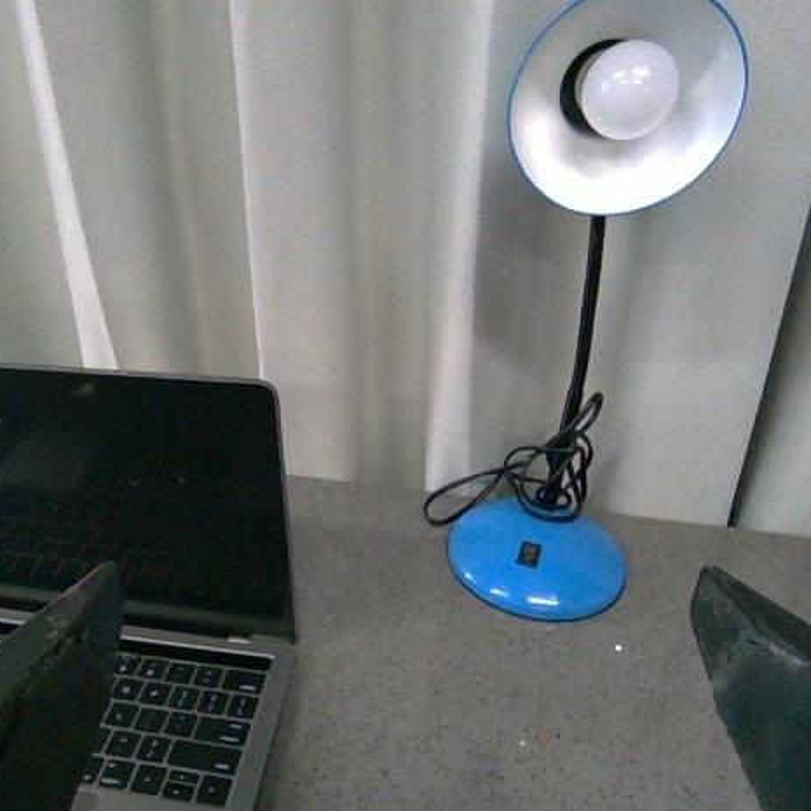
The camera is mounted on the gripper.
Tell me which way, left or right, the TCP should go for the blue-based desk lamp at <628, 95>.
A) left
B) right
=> B
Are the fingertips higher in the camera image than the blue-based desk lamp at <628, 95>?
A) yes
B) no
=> B
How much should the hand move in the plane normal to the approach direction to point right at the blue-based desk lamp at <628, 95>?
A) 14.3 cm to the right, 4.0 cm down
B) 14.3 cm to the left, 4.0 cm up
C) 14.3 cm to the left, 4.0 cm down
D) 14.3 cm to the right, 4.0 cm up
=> D
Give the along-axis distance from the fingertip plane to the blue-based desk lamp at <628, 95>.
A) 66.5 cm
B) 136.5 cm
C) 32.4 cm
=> C
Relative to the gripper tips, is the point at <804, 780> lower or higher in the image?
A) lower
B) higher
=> A
